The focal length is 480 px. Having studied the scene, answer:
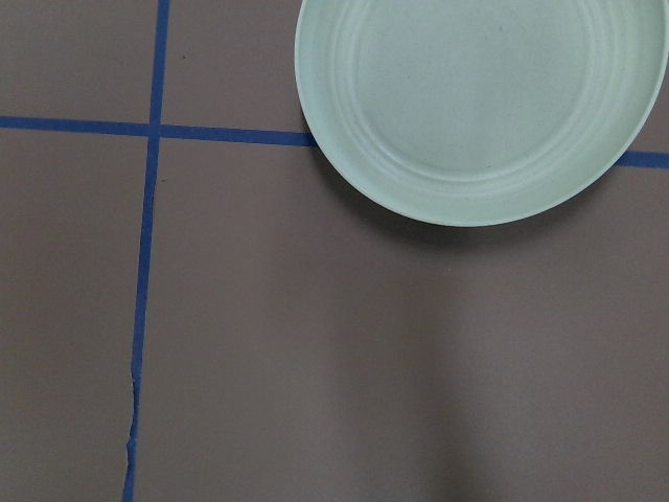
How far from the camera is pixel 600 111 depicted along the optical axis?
311mm

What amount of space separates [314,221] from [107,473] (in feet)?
0.929

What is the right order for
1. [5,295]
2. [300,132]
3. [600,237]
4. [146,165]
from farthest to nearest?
[5,295]
[146,165]
[300,132]
[600,237]

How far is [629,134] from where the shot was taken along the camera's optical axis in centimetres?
29.3

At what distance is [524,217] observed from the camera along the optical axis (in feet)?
1.003

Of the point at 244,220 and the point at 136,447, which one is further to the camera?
the point at 136,447

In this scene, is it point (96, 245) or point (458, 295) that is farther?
point (96, 245)

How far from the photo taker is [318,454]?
375 mm

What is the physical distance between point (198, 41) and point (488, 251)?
27.3 cm

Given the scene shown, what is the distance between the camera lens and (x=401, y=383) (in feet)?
1.177

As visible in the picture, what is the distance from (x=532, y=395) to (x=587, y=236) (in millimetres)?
117

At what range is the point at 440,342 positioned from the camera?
1.153 feet

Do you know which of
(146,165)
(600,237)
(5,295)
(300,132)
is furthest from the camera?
(5,295)

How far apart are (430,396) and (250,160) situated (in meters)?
0.224

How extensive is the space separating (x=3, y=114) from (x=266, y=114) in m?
0.238

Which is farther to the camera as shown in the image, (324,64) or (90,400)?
(90,400)

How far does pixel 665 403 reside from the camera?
324 mm

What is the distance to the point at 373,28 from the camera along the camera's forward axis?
1.116 ft

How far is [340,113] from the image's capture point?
0.339 meters

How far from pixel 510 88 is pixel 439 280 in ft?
0.463

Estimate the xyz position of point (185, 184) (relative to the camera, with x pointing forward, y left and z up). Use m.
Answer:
(0.384, 0.119, 0.051)

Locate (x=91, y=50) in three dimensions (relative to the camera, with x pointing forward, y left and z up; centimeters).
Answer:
(39.4, 19.9, 16.3)

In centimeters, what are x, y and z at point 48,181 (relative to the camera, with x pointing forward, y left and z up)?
(40.8, 24.3, 5.8)
